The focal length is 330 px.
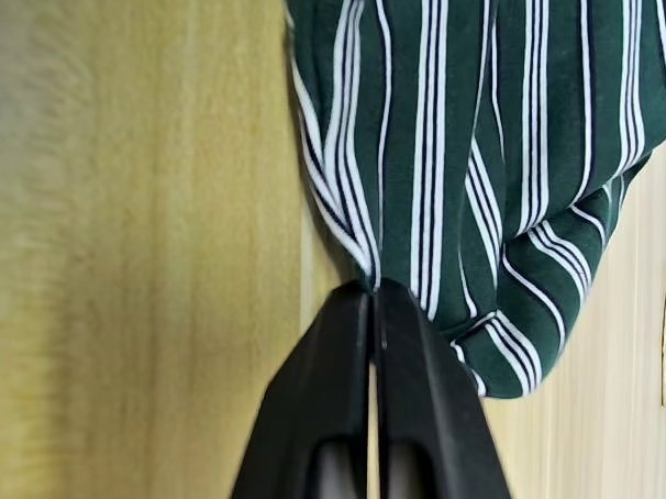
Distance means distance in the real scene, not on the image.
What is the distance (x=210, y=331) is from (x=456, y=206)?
9.4 centimetres

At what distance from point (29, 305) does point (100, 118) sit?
41mm

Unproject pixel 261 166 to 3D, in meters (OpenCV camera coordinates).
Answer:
(-0.020, -0.023, 0.095)

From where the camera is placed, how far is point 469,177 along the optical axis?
5.08 inches

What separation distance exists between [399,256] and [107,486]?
9.9cm

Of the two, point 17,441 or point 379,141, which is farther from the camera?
point 379,141

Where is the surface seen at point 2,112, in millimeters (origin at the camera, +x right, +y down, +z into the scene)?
(-61, -25, 63)

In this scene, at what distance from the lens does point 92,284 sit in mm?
73

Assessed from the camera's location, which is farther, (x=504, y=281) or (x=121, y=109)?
(x=504, y=281)

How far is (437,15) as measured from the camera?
4.50 inches

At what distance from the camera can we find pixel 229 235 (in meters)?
0.09

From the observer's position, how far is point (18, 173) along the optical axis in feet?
0.21

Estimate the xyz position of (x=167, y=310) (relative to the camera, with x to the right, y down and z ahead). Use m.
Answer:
(-0.040, 0.015, 0.082)

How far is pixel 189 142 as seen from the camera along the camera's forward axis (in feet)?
0.28

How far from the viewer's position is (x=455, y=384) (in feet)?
0.20

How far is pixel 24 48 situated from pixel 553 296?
187 mm

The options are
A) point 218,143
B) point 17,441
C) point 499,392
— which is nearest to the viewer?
point 17,441

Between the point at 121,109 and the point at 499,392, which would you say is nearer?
the point at 121,109

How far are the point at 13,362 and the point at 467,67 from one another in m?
0.15

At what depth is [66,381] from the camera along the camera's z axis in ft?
0.23

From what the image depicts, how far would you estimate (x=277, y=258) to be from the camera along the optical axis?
0.10 m

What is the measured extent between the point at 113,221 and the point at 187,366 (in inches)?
1.52

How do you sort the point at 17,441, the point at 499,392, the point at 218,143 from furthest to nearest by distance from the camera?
the point at 499,392
the point at 218,143
the point at 17,441
